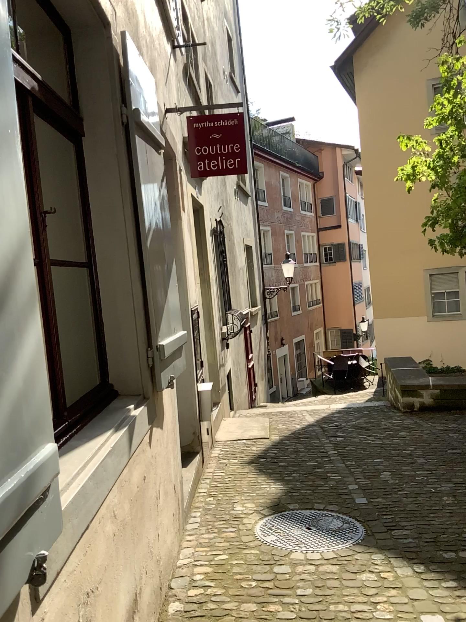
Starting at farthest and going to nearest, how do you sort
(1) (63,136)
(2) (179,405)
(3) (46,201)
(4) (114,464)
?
(2) (179,405), (3) (46,201), (1) (63,136), (4) (114,464)

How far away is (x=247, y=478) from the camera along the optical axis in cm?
439

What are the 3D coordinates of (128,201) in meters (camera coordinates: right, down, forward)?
(-0.51, -0.52, 2.51)

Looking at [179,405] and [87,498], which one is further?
[179,405]

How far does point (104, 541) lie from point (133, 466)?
45 centimetres

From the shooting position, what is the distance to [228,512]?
12.0 feet

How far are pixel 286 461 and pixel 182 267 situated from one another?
2.06 meters

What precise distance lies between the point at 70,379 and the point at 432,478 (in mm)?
3119

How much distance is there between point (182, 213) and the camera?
15.3 feet

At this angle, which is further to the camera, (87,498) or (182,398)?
(182,398)

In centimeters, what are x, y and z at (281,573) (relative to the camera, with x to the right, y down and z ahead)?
(25, 141, 276)

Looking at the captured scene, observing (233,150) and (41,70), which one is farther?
(233,150)

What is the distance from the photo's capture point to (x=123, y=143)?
2508 mm

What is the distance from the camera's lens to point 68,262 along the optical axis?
2568 mm

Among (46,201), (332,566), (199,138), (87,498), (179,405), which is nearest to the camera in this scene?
(87,498)

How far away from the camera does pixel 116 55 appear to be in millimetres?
2467

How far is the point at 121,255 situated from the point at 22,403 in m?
1.50

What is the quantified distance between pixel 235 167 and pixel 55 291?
2003 mm

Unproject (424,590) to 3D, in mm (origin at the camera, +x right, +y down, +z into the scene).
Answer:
(928, 1367, 2512)

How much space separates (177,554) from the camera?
305 centimetres

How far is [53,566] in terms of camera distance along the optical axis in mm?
1243

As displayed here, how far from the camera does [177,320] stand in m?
4.62

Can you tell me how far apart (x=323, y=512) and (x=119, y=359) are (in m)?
2.00
